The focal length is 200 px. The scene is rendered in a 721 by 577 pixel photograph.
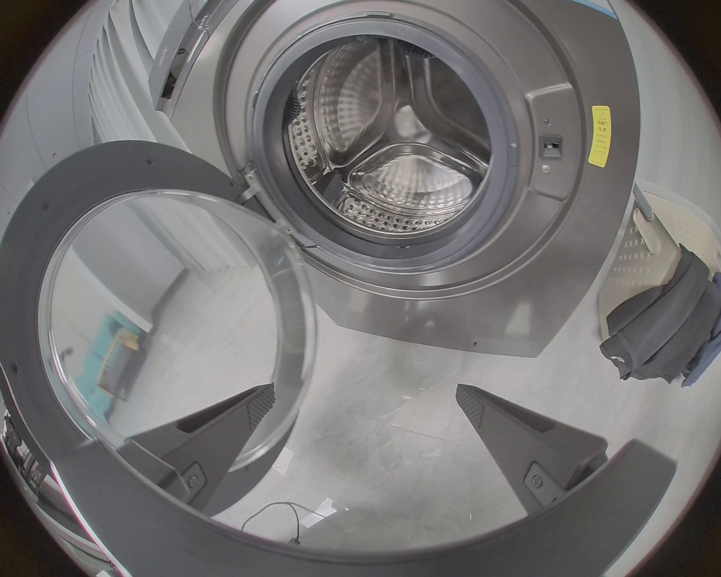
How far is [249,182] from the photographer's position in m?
0.267

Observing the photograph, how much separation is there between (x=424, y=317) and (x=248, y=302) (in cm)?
105.8

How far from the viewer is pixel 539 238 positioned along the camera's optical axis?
0.544ft

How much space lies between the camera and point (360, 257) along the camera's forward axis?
0.322m

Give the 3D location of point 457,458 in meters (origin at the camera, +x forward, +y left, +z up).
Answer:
(0.307, -0.205, -0.365)

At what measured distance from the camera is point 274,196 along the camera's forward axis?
27.0 cm

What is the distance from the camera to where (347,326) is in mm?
607

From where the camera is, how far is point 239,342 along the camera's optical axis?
34.38 inches

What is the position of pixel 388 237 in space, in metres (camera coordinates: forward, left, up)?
(0.340, -0.048, 0.089)

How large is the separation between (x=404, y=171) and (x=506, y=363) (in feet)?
1.764

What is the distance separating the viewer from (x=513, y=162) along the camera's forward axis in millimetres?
126

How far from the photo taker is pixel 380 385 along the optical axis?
49.5 centimetres

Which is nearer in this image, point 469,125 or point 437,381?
point 469,125

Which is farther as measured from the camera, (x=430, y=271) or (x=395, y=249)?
(x=395, y=249)

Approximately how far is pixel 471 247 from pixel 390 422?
0.435m

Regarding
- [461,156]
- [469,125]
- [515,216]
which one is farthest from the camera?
[461,156]

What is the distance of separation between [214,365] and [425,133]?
1250mm

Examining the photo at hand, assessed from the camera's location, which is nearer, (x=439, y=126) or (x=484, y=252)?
(x=484, y=252)

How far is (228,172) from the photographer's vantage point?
0.851 feet

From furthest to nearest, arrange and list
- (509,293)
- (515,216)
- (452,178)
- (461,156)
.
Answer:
(452,178), (461,156), (509,293), (515,216)

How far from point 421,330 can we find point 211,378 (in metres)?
1.005

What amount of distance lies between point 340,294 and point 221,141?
373mm

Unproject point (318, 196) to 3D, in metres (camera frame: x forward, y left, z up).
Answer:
(0.337, 0.079, 0.168)
